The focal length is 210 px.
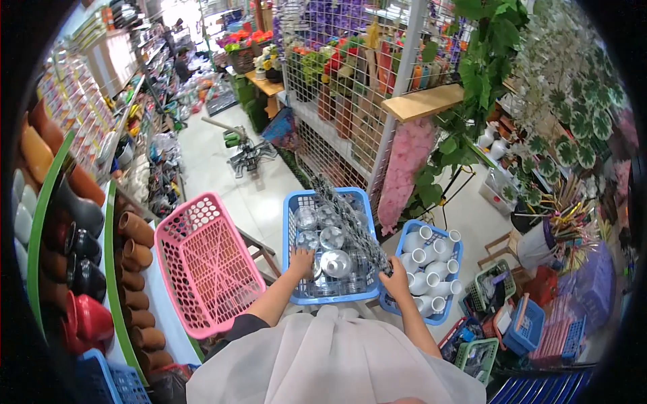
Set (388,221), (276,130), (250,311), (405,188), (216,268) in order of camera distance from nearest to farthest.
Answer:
(250,311), (216,268), (405,188), (388,221), (276,130)

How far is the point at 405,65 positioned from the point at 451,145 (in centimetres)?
29.1

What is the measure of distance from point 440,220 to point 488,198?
808mm

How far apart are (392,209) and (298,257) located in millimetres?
460

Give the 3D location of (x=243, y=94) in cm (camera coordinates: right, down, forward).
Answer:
(-108.1, -134.5, 221.7)

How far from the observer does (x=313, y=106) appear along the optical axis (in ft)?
3.490

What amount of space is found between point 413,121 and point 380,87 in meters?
0.171

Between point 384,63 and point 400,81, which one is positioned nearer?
point 400,81

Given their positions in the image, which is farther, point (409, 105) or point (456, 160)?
point (456, 160)

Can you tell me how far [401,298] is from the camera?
1.533 feet

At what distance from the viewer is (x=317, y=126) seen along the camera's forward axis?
1133 mm

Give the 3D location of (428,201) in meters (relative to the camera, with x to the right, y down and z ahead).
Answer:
(0.521, 0.005, 0.980)

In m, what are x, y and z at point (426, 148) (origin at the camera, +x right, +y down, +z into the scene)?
(0.343, -0.180, 0.649)

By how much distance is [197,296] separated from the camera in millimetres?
584

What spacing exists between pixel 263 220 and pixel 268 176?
0.431m

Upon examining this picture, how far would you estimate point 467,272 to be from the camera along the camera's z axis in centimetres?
137.0

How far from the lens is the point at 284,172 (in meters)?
1.845

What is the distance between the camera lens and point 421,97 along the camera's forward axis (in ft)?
1.670

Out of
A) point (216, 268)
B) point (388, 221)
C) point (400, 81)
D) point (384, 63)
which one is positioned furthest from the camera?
point (388, 221)

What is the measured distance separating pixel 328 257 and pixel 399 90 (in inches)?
23.57

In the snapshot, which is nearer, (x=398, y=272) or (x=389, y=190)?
(x=398, y=272)

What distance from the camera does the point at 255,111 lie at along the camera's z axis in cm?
189.5

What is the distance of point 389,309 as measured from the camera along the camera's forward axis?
0.693 metres
